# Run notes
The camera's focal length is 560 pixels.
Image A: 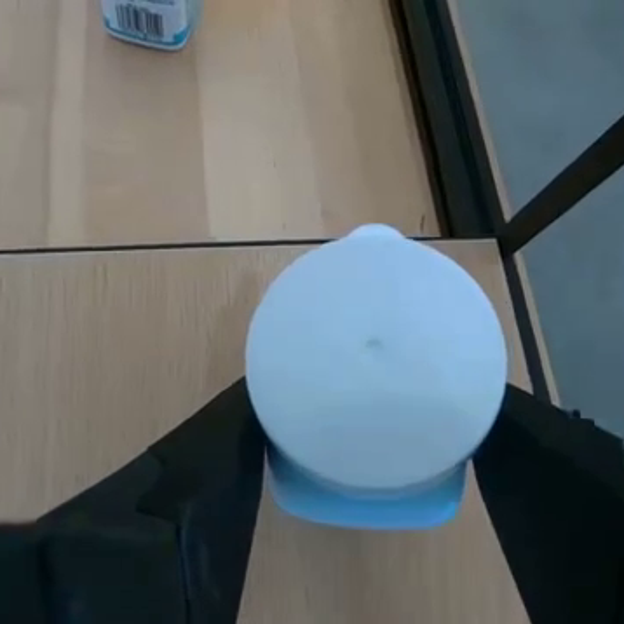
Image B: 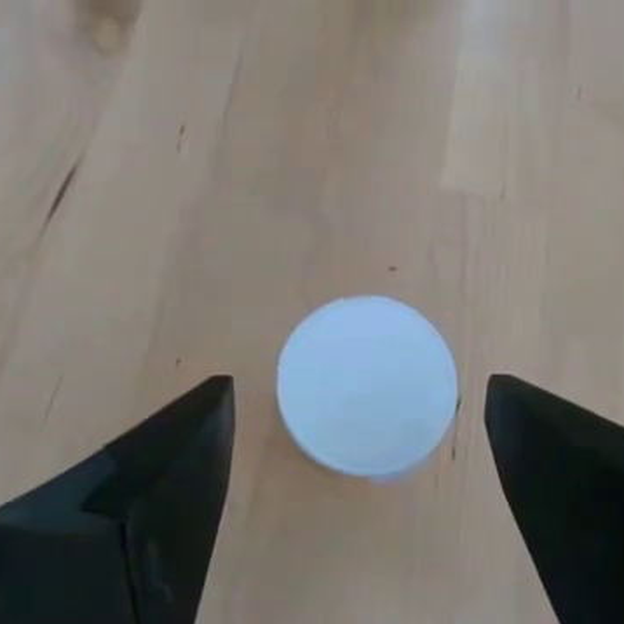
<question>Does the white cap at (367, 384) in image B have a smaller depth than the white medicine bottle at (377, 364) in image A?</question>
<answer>Nope.</answer>
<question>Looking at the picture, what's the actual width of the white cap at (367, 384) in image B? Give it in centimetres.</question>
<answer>4.4 cm.</answer>
